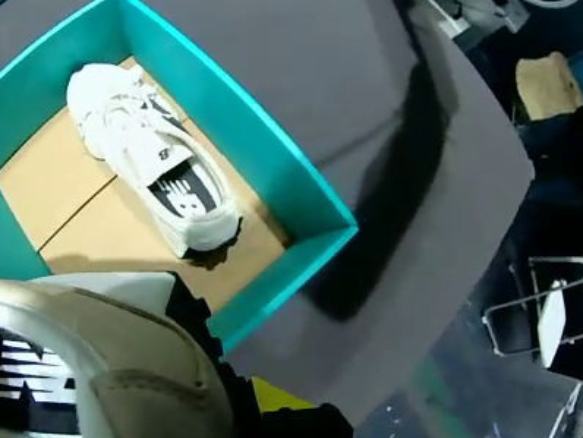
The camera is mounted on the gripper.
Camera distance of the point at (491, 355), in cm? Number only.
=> 151.6
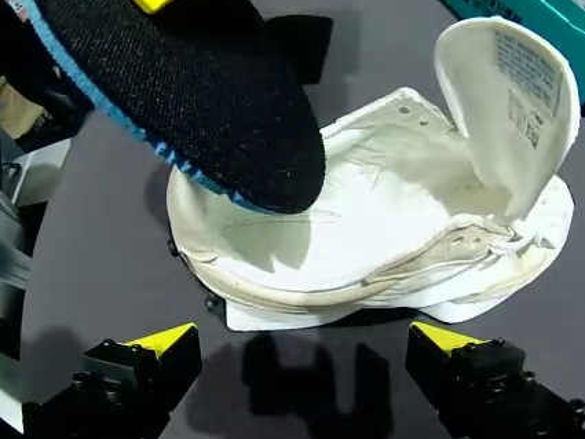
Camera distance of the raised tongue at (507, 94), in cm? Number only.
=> 9.0
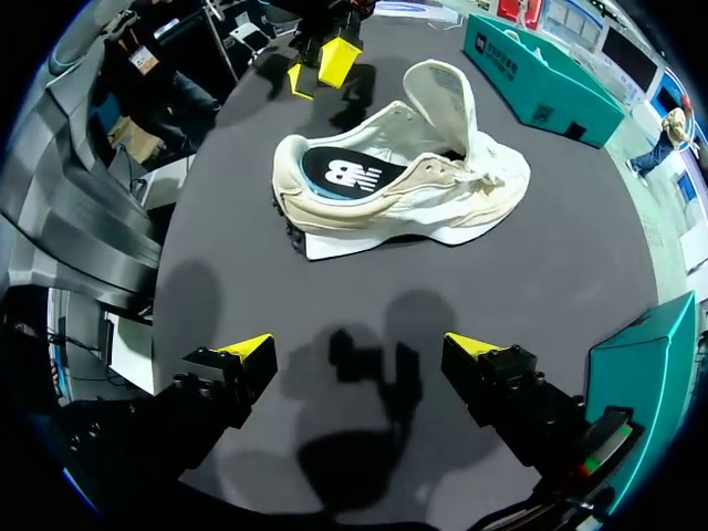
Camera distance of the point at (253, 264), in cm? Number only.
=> 25.4
